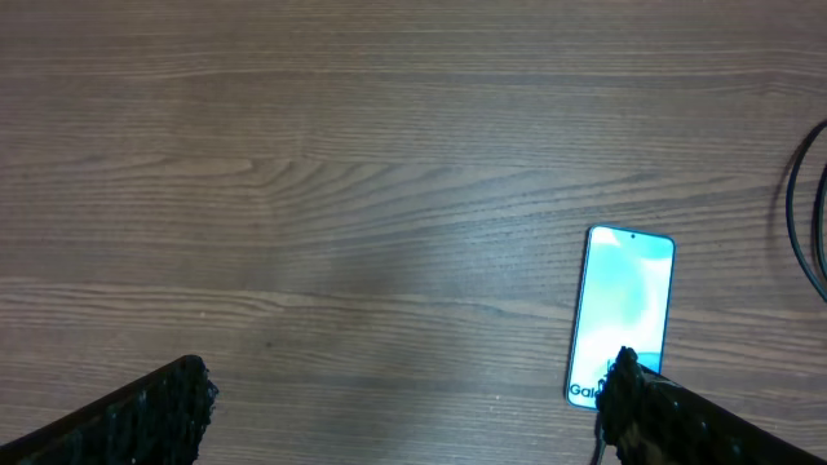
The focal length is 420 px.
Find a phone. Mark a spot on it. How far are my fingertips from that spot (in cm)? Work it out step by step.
Where the fingertips would meet: at (410, 381), depth ~ 9.5 cm
Phone: at (629, 256), depth ~ 36.5 cm
Forward = object depth - fingertip depth = 36.5 - 9.5 = 27.0 cm
Right of the fingertips ~ 18.9 cm
Down from the fingertips ~ -1.4 cm
Distance = sqrt(forward**2 + right**2 + down**2) = sqrt(27.0**2 + 18.9**2 + (-1.4)**2) = 33.0 cm
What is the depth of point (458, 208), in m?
0.382
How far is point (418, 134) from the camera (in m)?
0.392
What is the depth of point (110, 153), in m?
0.399
